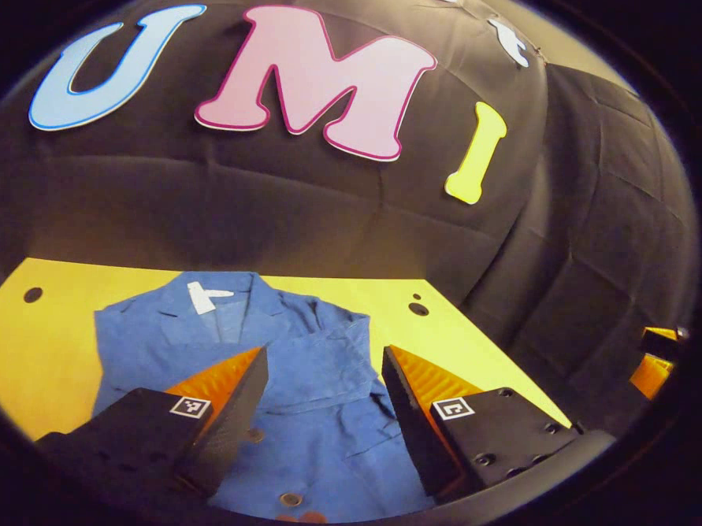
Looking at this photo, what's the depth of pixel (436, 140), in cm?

approx. 41 centimetres

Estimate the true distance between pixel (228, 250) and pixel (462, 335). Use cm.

approx. 49 centimetres

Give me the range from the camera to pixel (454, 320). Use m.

approx. 0.50 metres

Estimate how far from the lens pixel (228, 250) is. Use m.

approx. 0.42 metres

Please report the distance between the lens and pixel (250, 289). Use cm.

approx. 43 centimetres

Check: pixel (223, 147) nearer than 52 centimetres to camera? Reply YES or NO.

YES

